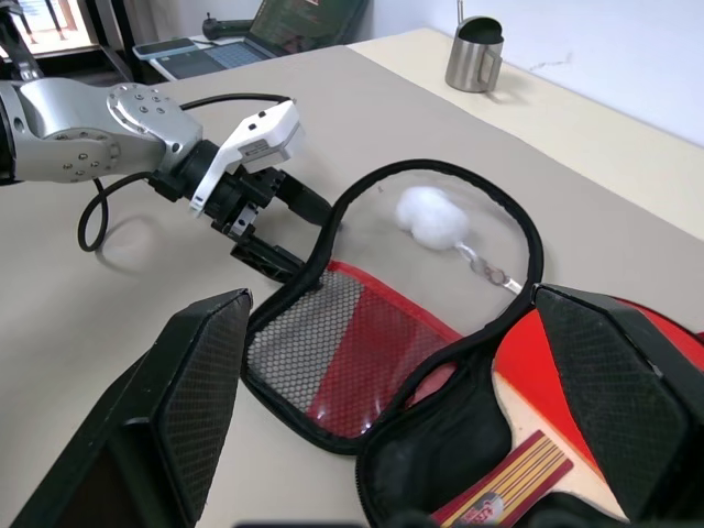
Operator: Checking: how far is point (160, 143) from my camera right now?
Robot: Approx. 29.8 centimetres.
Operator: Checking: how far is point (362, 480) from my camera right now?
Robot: Approx. 24.4 centimetres.
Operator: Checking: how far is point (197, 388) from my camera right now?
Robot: Approx. 7.1 centimetres.
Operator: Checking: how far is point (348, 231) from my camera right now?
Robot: Approx. 39.4 centimetres.
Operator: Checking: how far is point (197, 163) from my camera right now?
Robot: Approx. 30.8 centimetres.
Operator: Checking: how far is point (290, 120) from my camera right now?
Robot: Approx. 29.5 centimetres.
